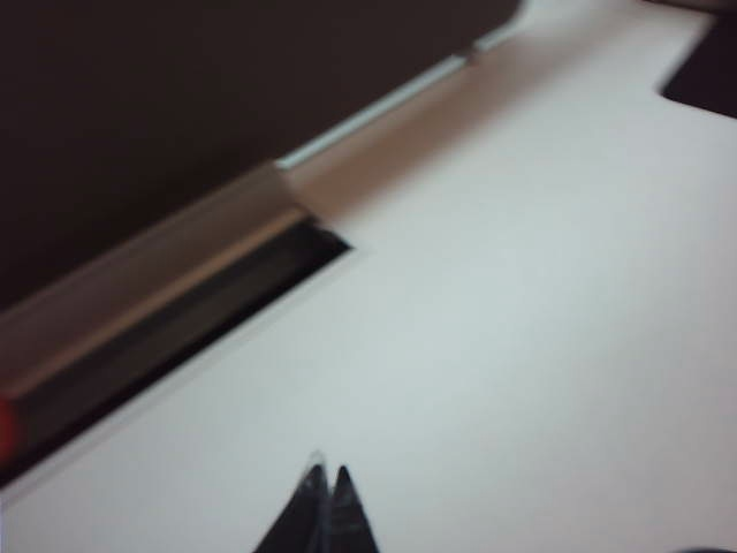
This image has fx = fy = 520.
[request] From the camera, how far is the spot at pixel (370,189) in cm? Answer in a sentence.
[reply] That's 52.5 cm.
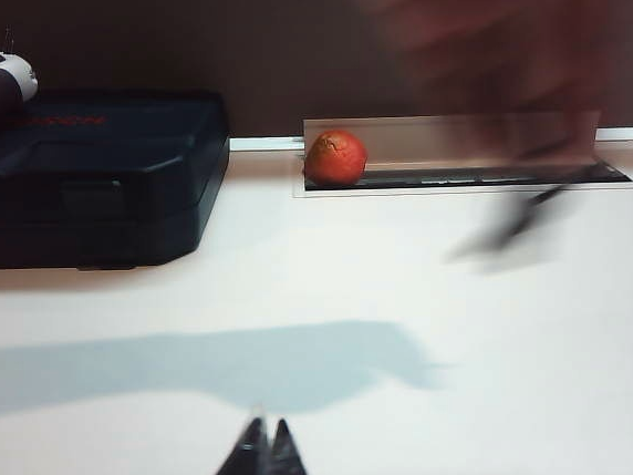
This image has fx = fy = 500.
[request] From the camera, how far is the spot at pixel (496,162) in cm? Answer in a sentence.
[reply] That's 62.9 cm.
